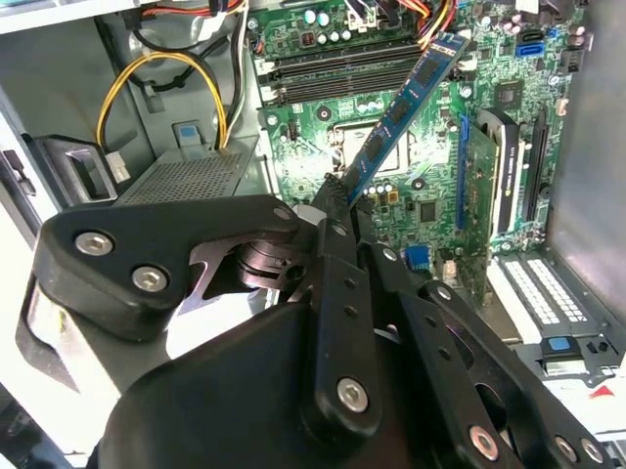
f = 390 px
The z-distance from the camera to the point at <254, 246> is 4.4 inches.
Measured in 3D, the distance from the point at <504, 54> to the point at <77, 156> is 11.6 inches.
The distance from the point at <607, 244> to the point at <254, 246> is 11.7 inches.
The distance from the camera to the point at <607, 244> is 11.3 inches.
